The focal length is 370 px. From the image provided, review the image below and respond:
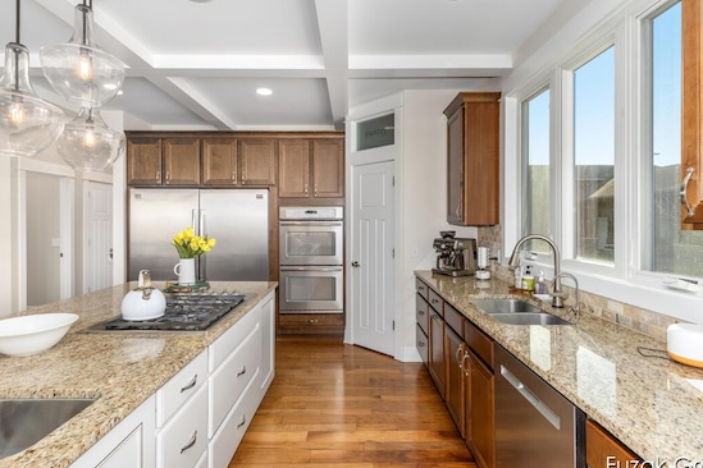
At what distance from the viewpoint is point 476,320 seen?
73.3 inches

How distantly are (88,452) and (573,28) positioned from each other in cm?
278

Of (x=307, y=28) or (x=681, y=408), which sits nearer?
(x=681, y=408)

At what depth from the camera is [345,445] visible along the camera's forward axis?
89.4 inches

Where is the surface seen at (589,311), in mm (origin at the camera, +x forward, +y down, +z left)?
(1942, 398, -1233)

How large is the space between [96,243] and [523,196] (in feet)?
19.3

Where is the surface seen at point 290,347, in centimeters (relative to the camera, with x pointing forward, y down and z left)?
(406, 123, 68)

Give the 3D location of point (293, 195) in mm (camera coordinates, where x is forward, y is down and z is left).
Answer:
(4405, -477, 699)

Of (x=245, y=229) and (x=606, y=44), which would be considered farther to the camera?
(x=245, y=229)

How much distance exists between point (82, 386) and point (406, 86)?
10.9 ft

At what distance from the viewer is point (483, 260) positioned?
313 centimetres

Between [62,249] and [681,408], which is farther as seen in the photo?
[62,249]

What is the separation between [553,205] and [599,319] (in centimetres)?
80

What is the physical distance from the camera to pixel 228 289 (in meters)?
2.70

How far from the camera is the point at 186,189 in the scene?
436 centimetres

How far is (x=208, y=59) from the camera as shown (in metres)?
2.79

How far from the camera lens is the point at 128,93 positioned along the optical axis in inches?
142

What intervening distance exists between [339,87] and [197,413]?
2.68 meters

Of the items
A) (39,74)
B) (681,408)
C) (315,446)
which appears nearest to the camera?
(681,408)

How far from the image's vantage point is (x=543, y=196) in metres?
2.63

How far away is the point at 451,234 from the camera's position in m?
3.39

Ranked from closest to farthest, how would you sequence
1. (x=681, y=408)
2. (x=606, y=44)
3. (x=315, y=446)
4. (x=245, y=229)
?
(x=681, y=408)
(x=606, y=44)
(x=315, y=446)
(x=245, y=229)

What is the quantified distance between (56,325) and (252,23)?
2.01 metres
